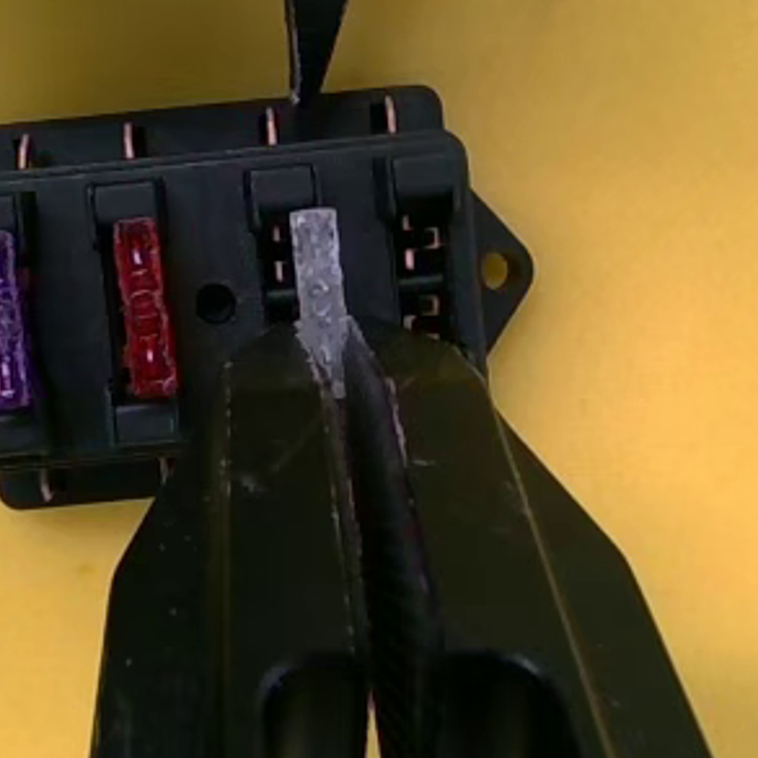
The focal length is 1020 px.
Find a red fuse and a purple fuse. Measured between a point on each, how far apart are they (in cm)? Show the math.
Red fuse: pixel (148, 337), depth ≈ 12.0 cm
Purple fuse: pixel (6, 358), depth ≈ 11.8 cm
Difference in the image plane ≈ 1.6 cm
Depth difference = 12.0 - 11.8 = 0.2 cm
Total distance = √(difference in the image plane² + depth difference²) = √(1.6² + 0.2²) = 1.6 cm
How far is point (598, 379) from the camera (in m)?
0.14
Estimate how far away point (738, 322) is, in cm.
14.5
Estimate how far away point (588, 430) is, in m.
0.14
